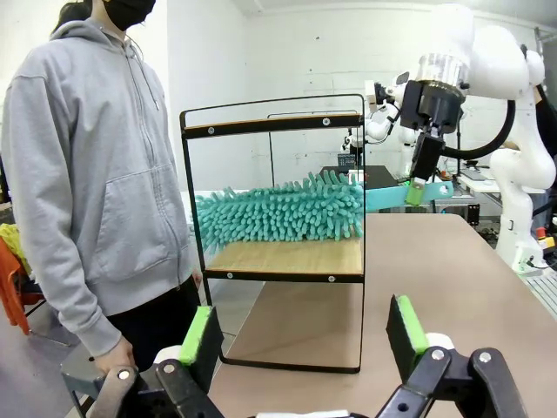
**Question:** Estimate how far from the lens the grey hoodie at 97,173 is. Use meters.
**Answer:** 0.502 meters

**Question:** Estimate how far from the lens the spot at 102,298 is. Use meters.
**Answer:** 0.529 meters

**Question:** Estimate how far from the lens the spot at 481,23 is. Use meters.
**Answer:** 2.684 meters

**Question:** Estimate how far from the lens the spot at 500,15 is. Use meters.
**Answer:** 2.573 meters

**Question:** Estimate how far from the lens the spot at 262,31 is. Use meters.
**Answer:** 3.235 meters

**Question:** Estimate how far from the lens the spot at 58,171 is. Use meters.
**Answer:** 0.423 meters

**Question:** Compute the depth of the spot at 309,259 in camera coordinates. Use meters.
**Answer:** 0.399 meters

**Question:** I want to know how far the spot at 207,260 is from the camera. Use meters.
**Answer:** 0.418 meters

